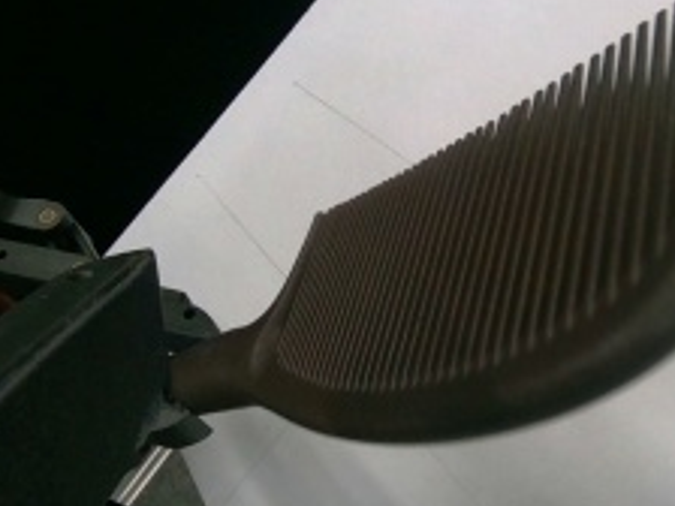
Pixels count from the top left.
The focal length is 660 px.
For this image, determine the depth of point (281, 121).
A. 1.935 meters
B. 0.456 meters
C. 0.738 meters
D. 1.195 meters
B.

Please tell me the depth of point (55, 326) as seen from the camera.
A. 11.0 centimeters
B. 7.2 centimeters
B.

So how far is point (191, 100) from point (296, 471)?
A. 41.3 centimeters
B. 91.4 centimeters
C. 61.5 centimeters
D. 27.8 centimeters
B.

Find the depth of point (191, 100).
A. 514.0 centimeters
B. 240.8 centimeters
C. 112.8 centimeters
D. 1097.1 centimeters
C.

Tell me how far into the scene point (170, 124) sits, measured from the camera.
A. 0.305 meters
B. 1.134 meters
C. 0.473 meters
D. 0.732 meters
B.

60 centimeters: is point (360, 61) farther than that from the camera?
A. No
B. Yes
A.

